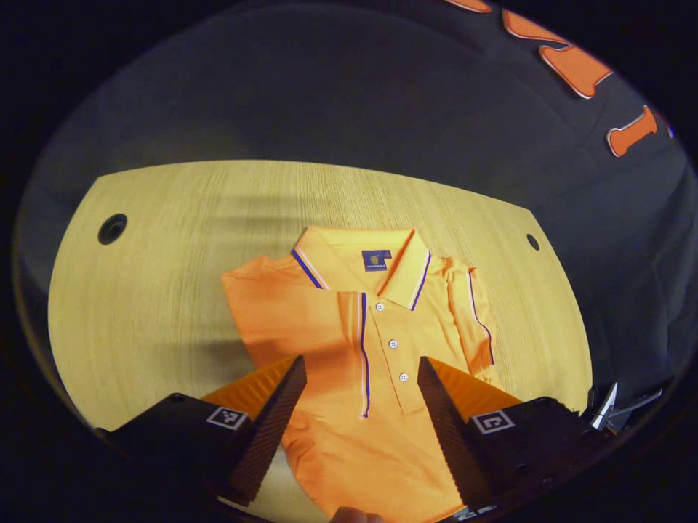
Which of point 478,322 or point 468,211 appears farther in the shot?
point 468,211

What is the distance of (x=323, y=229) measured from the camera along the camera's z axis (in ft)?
0.905

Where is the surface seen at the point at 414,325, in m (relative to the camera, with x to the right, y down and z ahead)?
(0.074, 0.083, 0.249)

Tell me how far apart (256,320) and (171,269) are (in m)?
0.124

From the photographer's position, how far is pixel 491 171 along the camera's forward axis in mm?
382

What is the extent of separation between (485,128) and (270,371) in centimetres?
44.3

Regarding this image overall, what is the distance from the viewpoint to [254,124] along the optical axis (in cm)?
25.3

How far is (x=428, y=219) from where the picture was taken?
360 mm

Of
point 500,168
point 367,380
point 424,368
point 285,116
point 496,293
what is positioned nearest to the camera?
point 424,368

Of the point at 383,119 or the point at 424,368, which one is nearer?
the point at 424,368

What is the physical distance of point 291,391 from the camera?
0.370 ft

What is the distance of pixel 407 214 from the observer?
351 mm

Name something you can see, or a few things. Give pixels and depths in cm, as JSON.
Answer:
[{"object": "shirt", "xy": [364, 341], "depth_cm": 22.4}]

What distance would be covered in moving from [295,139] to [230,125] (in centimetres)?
10.5

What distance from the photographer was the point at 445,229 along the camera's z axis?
0.360 m

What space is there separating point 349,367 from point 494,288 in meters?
0.271

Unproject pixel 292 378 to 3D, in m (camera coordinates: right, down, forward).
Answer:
(-0.035, 0.078, 0.119)

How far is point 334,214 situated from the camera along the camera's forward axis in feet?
1.012
